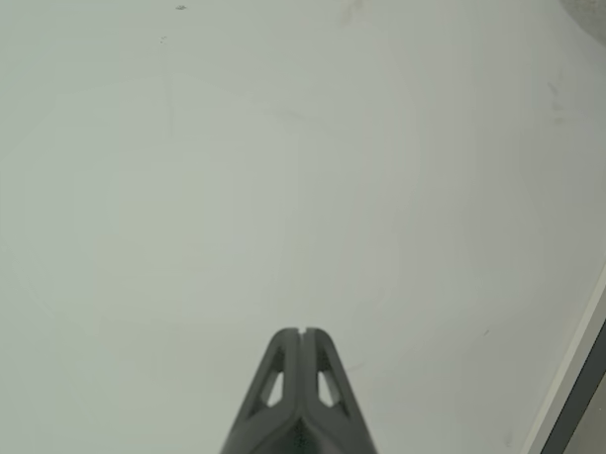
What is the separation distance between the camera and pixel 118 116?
521 mm

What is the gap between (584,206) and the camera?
0.585 meters

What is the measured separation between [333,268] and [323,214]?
0.233 ft

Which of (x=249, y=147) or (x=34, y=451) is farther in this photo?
(x=34, y=451)

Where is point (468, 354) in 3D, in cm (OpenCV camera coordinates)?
(22.7, 17.6, 65.2)

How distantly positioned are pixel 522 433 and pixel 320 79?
0.604m

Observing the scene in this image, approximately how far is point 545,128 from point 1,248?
2.064ft

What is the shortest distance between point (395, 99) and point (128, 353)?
453mm

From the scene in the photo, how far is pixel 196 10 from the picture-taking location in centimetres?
49.2

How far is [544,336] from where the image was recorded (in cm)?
64.9

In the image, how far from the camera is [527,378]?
0.675 meters

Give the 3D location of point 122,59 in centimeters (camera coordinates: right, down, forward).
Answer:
(-17.9, -16.1, 50.3)

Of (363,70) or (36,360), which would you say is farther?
(36,360)

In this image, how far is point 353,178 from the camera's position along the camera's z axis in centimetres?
55.7

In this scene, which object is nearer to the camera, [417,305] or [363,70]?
[363,70]

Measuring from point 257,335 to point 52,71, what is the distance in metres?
0.366

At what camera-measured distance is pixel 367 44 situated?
51.1 centimetres

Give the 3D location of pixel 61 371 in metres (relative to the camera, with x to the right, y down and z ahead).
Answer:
(-0.330, 0.194, 0.627)

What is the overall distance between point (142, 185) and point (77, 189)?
0.232 ft

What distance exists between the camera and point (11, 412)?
0.645m

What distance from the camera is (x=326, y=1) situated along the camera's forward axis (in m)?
0.496
